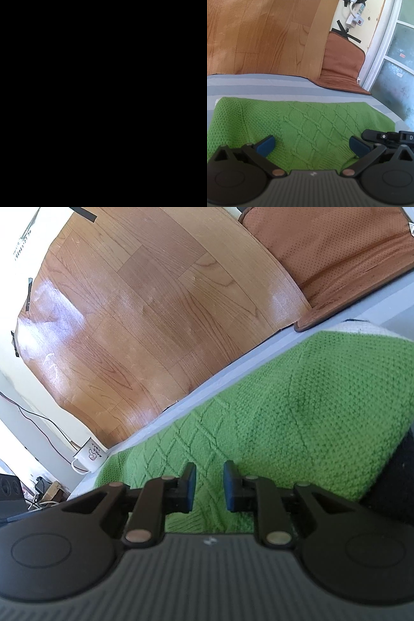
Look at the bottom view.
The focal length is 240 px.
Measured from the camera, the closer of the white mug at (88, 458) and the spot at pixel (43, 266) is the spot at pixel (43, 266).
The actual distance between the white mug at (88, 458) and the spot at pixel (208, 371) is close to 465 mm.
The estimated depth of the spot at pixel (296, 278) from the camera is 326 mm.
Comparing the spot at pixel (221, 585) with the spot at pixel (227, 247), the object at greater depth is the spot at pixel (227, 247).
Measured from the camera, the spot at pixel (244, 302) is 383 mm away.
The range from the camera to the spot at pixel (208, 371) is 477 mm.
